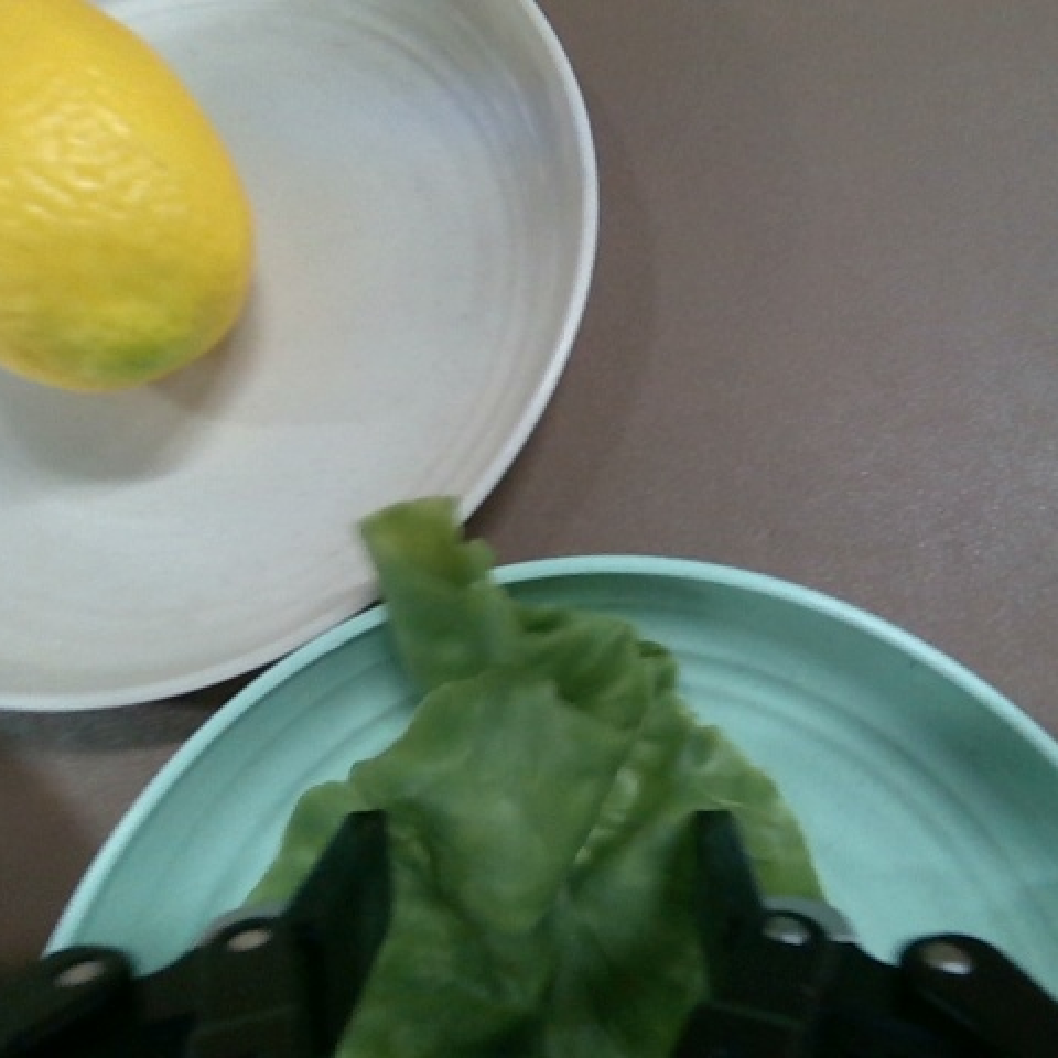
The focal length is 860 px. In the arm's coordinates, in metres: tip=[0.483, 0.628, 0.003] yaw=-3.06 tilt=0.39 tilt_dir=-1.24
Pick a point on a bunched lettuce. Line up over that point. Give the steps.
Bunched lettuce: pixel (538, 818)
Spot straight below the gripper: (539, 842)
Error right in the picture ≈ 0.003 m
Error up in the picture ≈ 0.006 m
Picture right, in the arm's axes = (cos(yaw), sin(yaw)) = (cos(-3.06), sin(-3.06)) = (-0.997, -0.082)
Picture up, in the arm's axes = (-sin(yaw), cos(yaw)) = (0.082, -0.997)
Move = error right × picture right + error up × picture up = 0.003 × (-0.997, -0.082) + 0.006 × (0.082, -0.997) = (-0.002, -0.006) m
Target = tip + move = (0.483, 0.628) + (-0.002, -0.006) = (0.481, 0.622) m
Length of the move = √((-0.002)² + (-0.006)²) = 0.006 m
Lined up already (within 0.02 m)? 0.006 < 0.02, so yes
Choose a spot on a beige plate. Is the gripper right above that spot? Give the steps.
Beige plate: pixel (415, 331)
Spot straight below the gripper: (539, 842)
Error right in the picture ≈ -0.026 m
Error up in the picture ≈ 0.107 m
Picture right, in the arm's axes = (cos(yaw), sin(yaw)) = (cos(-3.06), sin(-3.06)) = (-0.997, -0.082)
Picture up, in the arm's axes = (-sin(yaw), cos(yaw)) = (0.082, -0.997)
Move = error right × picture right + error up × picture up = -0.026 × (-0.997, -0.082) + 0.107 × (0.082, -0.997) = (0.035, -0.105) m
Target = tip + move = (0.483, 0.628) + (0.035, -0.105) = (0.518, 0.523) m
Length of the move = √(0.035² + (-0.105)²) = 0.111 m
Lined up (within 0.02 m)? 0.111 ≥ 0.02, so no
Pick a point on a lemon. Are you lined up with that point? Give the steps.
Lemon: pixel (62, 199)
Spot straight below the gripper: (539, 842)
Error right in the picture ≈ -0.070 m
Error up in the picture ≈ 0.105 m
Picture right, in the arm's axes = (cos(yaw), sin(yaw)) = (cos(-3.06), sin(-3.06)) = (-0.997, -0.082)
Picture up, in the arm's axes = (-sin(yaw), cos(yaw)) = (0.082, -0.997)
Move = error right × picture right + error up × picture up = -0.070 × (-0.997, -0.082) + 0.105 × (0.082, -0.997) = (0.078, -0.099) m
Target = tip + move = (0.483, 0.628) + (0.078, -0.099) = (0.561, 0.529) m
Length of the move = √(0.078² + (-0.099)²) = 0.126 m
Lined up (within 0.02 m)? 0.126 ≥ 0.02, so no
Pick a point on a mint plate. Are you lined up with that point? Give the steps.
Mint plate: pixel (944, 772)
Spot straight below the gripper: (539, 842)
Error right in the picture ≈ 0.074 m
Error up in the picture ≈ 0.012 m
Picture right, in the arm's axes = (cos(yaw), sin(yaw)) = (cos(-3.06), sin(-3.06)) = (-0.997, -0.082)
Picture up, in the arm's axes = (-sin(yaw), cos(yaw)) = (0.082, -0.997)
Move = error right × picture right + error up × picture up = 0.074 × (-0.997, -0.082) + 0.012 × (0.082, -0.997) = (-0.073, -0.018) m
Target = tip + move = (0.483, 0.628) + (-0.073, -0.018) = (0.410, 0.610) m
Length of the move = √((-0.073)² + (-0.018)²) = 0.075 m
Lined up (within 0.02 m)? 0.075 ≥ 0.02, so no
